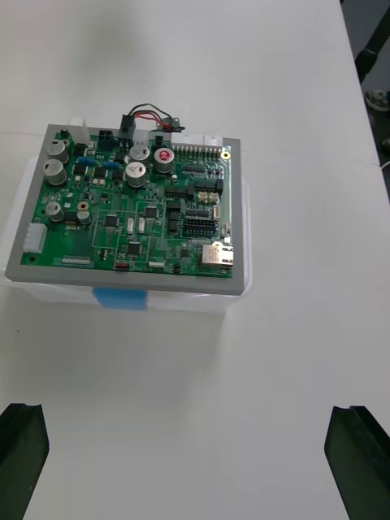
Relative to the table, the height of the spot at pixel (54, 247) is 14 centimetres.
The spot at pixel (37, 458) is 27 centimetres above the table.
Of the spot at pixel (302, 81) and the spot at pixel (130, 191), the spot at pixel (130, 191) is higher.
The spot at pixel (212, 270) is 14 centimetres above the table.
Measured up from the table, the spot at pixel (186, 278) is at 14 centimetres.
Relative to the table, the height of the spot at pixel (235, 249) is 15 centimetres.
